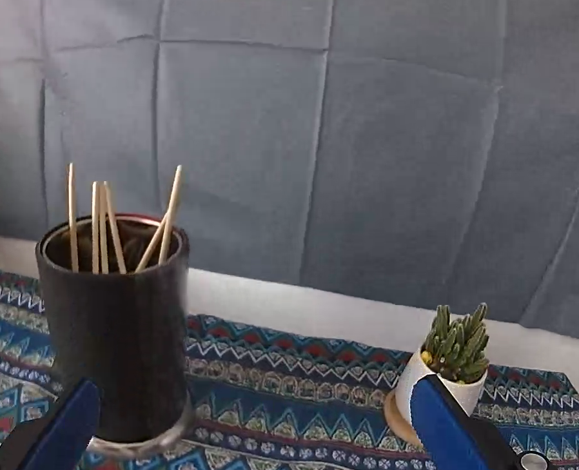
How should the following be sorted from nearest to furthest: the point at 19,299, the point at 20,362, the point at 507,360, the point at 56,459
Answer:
the point at 56,459
the point at 20,362
the point at 19,299
the point at 507,360

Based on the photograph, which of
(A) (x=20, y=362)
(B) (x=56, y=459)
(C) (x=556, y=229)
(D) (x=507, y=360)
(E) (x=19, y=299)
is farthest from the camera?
(D) (x=507, y=360)

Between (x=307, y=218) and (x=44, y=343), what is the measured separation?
34.1 centimetres

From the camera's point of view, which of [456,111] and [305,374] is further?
[456,111]

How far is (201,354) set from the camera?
389 millimetres

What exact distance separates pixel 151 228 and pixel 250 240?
23.3 centimetres

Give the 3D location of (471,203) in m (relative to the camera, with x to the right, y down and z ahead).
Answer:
(0.225, -0.042, 0.458)

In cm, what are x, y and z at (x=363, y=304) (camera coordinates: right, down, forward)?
(10.1, 9.2, 52.7)

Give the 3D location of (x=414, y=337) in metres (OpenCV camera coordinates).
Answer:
(0.178, 0.141, 0.531)

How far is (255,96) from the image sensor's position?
1.470ft

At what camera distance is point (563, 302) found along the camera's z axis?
0.484 meters

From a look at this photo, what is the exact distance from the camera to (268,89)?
1.458 feet

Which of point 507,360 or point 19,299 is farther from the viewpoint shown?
point 507,360

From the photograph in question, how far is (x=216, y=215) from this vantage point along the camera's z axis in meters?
0.510

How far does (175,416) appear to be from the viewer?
28.5 cm

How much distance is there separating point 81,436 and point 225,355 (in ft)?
1.025

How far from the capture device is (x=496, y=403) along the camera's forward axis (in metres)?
0.370

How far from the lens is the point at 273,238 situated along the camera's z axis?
20.11 inches

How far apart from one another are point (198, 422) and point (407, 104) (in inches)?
15.58

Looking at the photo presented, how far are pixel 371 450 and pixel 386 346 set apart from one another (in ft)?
0.810

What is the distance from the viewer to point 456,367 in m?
0.305

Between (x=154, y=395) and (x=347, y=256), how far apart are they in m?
0.315

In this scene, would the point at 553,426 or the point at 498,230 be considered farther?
the point at 498,230
